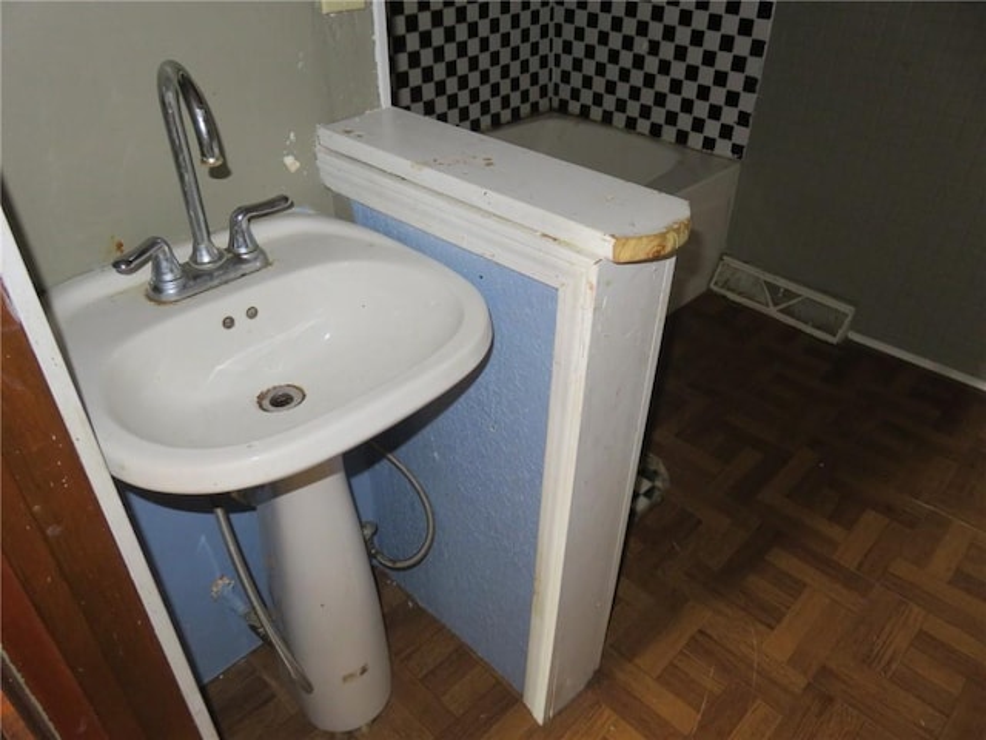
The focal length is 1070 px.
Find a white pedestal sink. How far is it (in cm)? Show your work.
Pixel: (281, 413)
Endpoints: (258, 224), (364, 723)
Size in pixels = sqrt((364 - 258)^2 + (723 - 224)^2) = 510 px
Actual size ≈ 81.0 cm
Distance = focal length * actual size / size in pixels = 1070 * 81.0 / 510 = 169.9 cm
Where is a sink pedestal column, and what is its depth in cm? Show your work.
Pixel: (325, 597)
Endpoints: (301, 474), (353, 726)
Size in pixels = sqrt((353 - 301)^2 + (726 - 474)^2) = 257 px
Actual size ≈ 45.9 cm
Distance = focal length * actual size / size in pixels = 1070 * 45.9 / 257 = 191.1 cm
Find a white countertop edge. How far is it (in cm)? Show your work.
Pixel: (506, 179)
Endpoints: (321, 127), (684, 219)
Size in pixels = sqrt((684 - 321)^2 + (219 - 127)^2) = 374 px
Actual size ≈ 59.0 cm
Distance = focal length * actual size / size in pixels = 1070 * 59.0 / 374 = 168.8 cm
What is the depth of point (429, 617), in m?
2.373
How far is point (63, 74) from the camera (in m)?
1.550
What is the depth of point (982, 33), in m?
2.729
